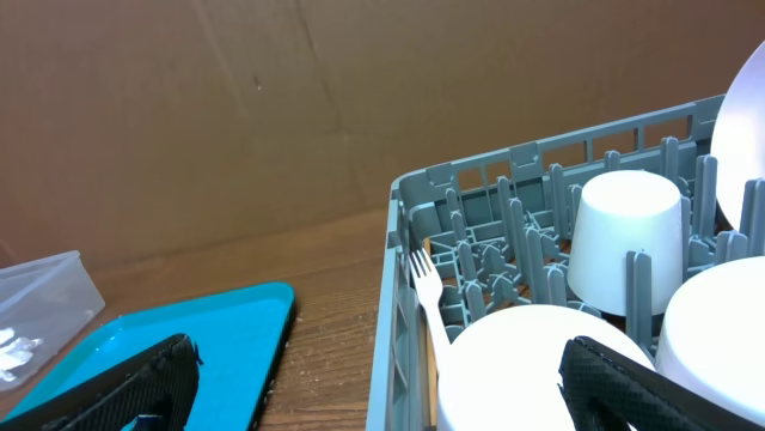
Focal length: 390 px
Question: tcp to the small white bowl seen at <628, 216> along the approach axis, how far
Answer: approximately 17.3 cm

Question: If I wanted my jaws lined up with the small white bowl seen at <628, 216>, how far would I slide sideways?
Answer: 17.3 cm to the right

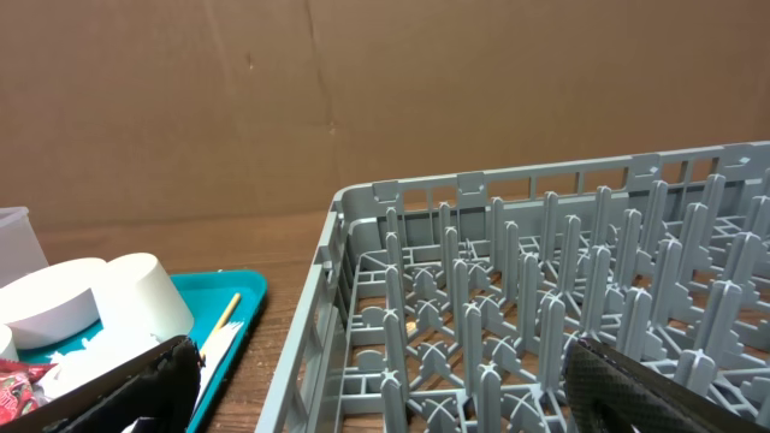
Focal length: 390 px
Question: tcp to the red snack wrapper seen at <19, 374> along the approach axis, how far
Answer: approximately 14.5 cm

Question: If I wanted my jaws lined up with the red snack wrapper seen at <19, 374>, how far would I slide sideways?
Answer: 27.7 cm to the left

